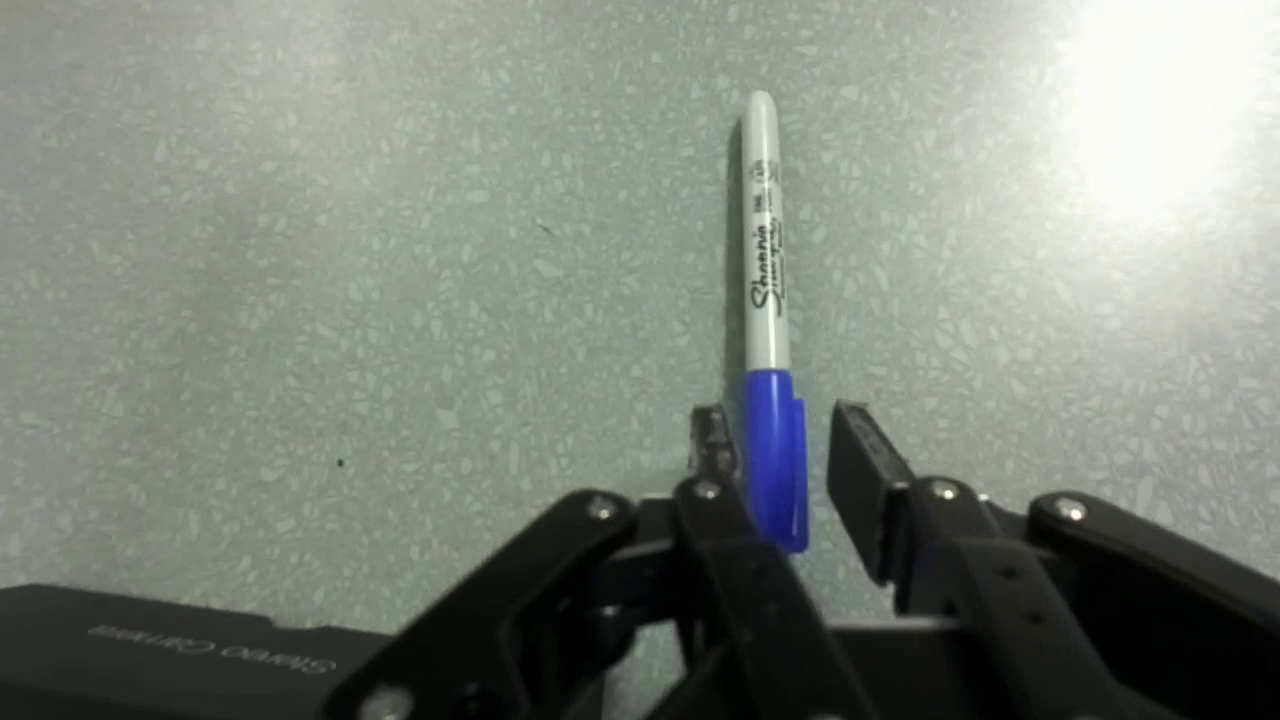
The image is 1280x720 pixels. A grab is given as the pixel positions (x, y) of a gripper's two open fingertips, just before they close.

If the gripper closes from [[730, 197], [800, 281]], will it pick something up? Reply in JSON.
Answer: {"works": false, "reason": "slips"}

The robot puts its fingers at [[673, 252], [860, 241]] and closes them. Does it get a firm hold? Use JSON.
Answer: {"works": true}

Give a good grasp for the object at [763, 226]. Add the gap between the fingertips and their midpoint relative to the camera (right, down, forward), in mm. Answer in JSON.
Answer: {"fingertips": [[708, 243], [822, 234]], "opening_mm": 34, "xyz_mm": [36, -37, 218]}

